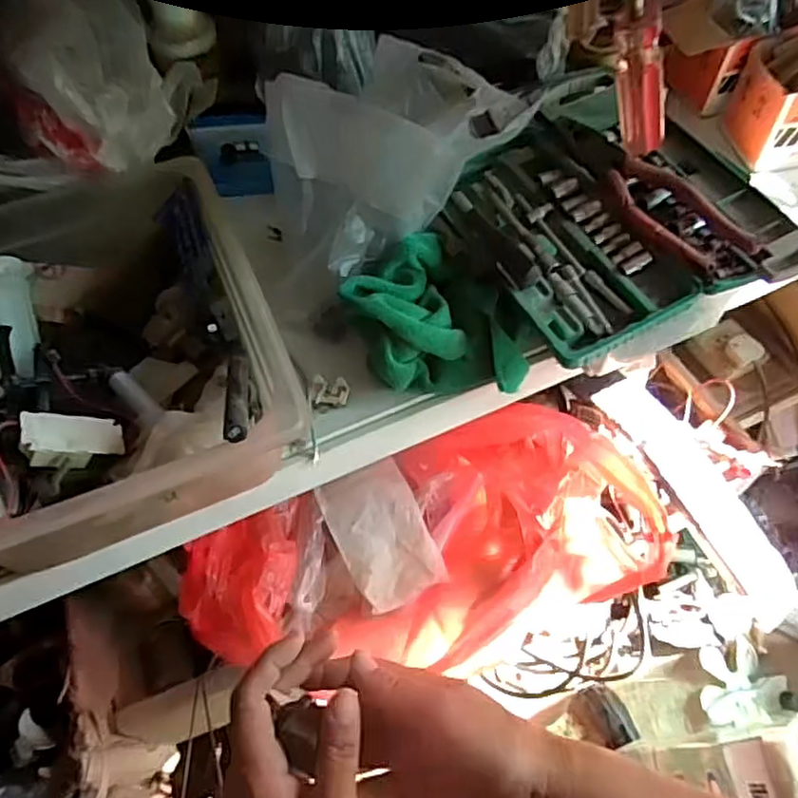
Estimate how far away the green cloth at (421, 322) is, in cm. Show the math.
Opposite edges: (348, 312), (514, 312)
Actual size: about 13.6 cm
Size in the image = 514 - 348 = 166 px
Focal length: about 640 px
Distance = focal length * actual size / size in the image = 640 * 13.6 / 166 = 52.4 cm
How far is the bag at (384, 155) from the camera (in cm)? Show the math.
Opposite edges: (291, 231), (460, 62)
Actual size: about 18.7 cm
Size in the image = sqrt((460 - 291)^2 + (231 - 62)^2) = 239 px
Distance = focal length * actual size / size in the image = 640 * 18.7 / 239 = 50.1 cm
